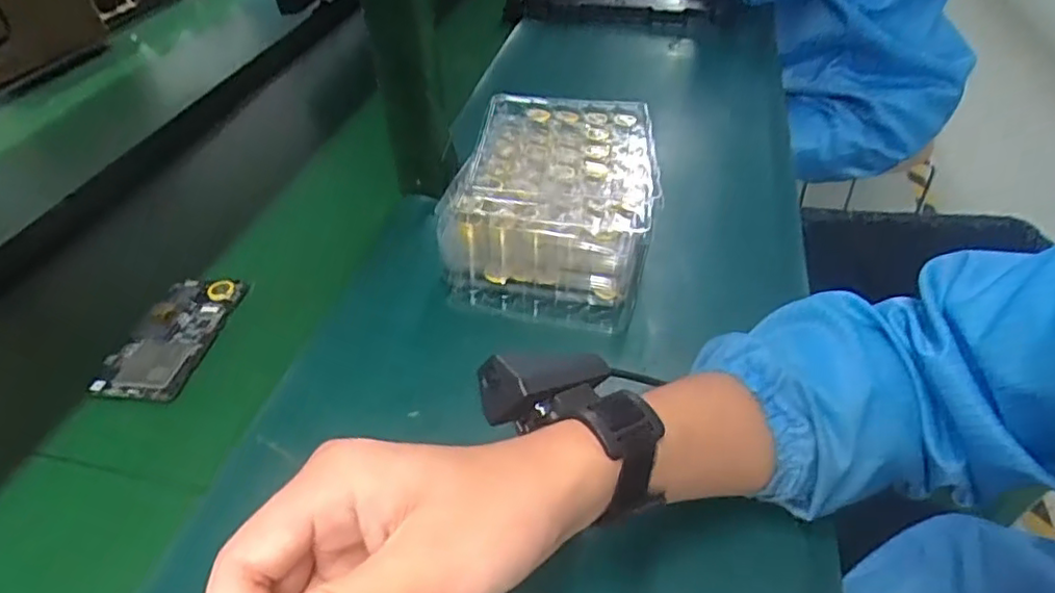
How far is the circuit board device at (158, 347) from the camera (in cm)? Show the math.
Edge pixels: (89, 392), (247, 285)
Physical size ≈ 14.8 cm
Apparent size = √((247 − 89)² + (392 − 285)²) = 191 px
Focal length ≈ 650 px
Distance from the camera = focal length × physical size ÷ apparent size = 650 × 14.8 ÷ 191 = 50.4 cm
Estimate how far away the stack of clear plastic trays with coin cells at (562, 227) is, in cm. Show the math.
Edge pixels: (549, 97), (549, 323)
Physical size ≈ 18.8 cm
Apparent size = 323 − 97 = 226 px
Distance from the camera = focal length × physical size ÷ apparent size = 650 × 18.8 ÷ 226 = 54.1 cm
